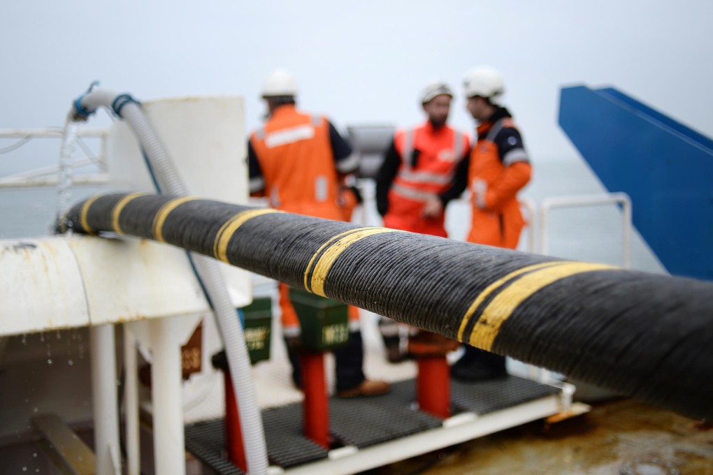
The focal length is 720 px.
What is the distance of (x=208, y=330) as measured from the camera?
2889 mm

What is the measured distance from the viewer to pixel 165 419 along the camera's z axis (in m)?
2.12

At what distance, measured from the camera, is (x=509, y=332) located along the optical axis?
2.83ft

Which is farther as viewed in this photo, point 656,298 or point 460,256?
point 460,256

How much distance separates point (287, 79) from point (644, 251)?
5.78 metres

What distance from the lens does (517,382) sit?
351cm

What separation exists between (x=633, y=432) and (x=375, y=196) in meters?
1.83

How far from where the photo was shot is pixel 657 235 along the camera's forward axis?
3.43 m

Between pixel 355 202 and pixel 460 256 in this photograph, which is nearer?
pixel 460 256

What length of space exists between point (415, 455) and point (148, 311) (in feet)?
4.77

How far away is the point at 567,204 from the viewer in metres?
3.57

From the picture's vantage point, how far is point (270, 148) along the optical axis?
3.61 m

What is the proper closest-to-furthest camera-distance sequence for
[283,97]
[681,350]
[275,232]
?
[681,350], [275,232], [283,97]

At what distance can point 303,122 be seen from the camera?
360 centimetres

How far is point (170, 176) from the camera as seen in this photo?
1964 millimetres

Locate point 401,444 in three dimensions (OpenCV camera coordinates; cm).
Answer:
(18, 83, 287)

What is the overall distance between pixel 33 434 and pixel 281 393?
3.63 ft

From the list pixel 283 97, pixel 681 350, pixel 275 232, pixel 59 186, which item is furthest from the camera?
pixel 283 97

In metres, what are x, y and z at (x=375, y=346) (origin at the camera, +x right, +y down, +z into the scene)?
(0.12, 0.67, 4.39)

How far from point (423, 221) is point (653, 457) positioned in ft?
5.35

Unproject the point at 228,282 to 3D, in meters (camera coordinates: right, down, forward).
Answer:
(-0.39, 0.14, 2.18)

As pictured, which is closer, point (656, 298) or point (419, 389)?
point (656, 298)

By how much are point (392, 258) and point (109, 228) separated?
1.17 meters
